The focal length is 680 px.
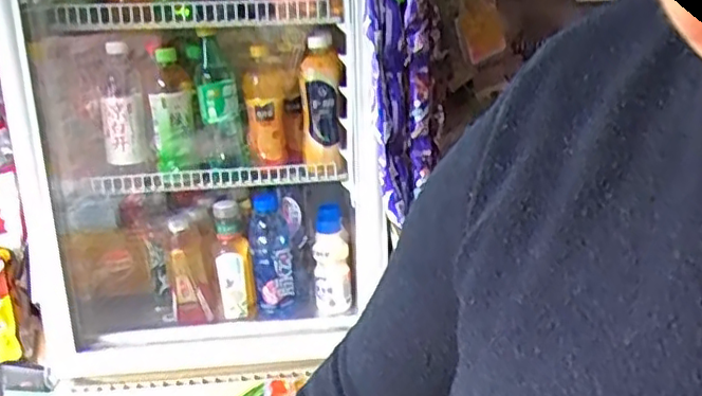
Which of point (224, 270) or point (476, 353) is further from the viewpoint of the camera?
point (224, 270)

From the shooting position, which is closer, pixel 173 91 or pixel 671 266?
pixel 671 266

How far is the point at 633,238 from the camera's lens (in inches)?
7.68

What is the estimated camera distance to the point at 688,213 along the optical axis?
17.7 centimetres

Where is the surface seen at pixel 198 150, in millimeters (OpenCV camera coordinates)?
(-237, -73, 1059)

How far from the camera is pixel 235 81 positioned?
1.043 m

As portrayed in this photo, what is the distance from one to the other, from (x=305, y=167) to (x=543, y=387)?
2.850ft

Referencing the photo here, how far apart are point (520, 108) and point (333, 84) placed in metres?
0.812

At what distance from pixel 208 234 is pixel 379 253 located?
11.29 inches

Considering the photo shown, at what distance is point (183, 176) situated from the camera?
102.8cm

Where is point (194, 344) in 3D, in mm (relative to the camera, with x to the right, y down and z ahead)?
(-242, 225, 1052)

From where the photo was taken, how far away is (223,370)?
104.9cm

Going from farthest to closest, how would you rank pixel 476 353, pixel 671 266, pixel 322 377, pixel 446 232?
pixel 322 377 > pixel 446 232 > pixel 476 353 > pixel 671 266

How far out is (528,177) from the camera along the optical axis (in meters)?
0.234

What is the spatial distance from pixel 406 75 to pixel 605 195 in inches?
28.91

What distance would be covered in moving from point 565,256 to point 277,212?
92.1 centimetres

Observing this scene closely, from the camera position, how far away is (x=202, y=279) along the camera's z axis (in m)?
1.085

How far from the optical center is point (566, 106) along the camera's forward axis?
234 millimetres

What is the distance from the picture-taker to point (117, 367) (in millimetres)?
1023

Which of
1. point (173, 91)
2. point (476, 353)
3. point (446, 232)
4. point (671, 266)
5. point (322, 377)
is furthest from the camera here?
point (173, 91)

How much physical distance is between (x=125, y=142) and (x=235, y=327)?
1.094ft

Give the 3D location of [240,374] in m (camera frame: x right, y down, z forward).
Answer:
(-0.169, 0.269, 1.044)
